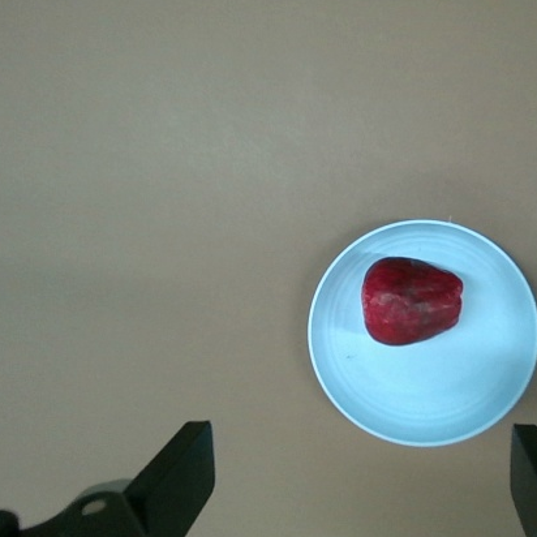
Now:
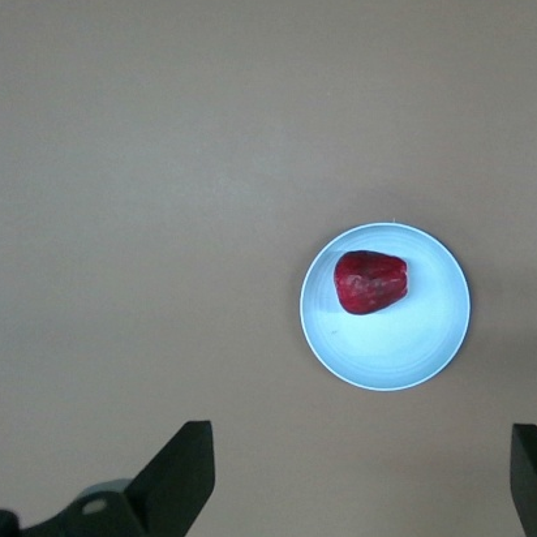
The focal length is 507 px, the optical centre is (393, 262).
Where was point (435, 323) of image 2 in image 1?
[489, 365]
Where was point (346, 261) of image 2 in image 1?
[381, 272]
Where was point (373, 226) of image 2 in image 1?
[421, 223]
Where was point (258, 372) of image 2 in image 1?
[246, 396]
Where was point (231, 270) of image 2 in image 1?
[225, 259]
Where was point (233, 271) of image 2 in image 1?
[228, 261]
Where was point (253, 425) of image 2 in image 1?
[232, 463]
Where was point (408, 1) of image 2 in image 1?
out of view
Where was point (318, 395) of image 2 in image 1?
[321, 436]
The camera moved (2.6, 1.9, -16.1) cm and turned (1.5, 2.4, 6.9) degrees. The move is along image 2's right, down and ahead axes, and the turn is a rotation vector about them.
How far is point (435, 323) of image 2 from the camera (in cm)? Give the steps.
Match in image 1: (489, 365)
Lens distortion: small
Without the rotation = (489, 365) rotated by (-1.5, -2.4, -6.9) degrees = (480, 367)
Shift in x = 480 - 435 = 45 px
Pixels from centre = 480 - 393 = 87 px
Depth = (focal length * move right - pixels from centre * move ahead) / shift = (507 * 2.6 - 87 * (-16.1)) / 45 = (1318.2 - (-1400.7)) / 45 = 2718.9 / 45 = 60.4 cm
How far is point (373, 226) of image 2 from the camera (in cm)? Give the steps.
Match in image 1: (421, 223)
Lens distortion: small
Without the rotation = (421, 223) rotated by (-1.5, -2.4, -6.9) degrees = (396, 235)
Shift in x = 396 - 373 = 23 px
Pixels from centre = 396 - 393 = 3 px
Depth = (focal length * move right - pixels from centre * move ahead) / shift = (507 * 2.6 - 3 * (-16.1)) / 23 = (1318.2 - (-48.3)) / 23 = 1366.5 / 23 = 59.4 cm
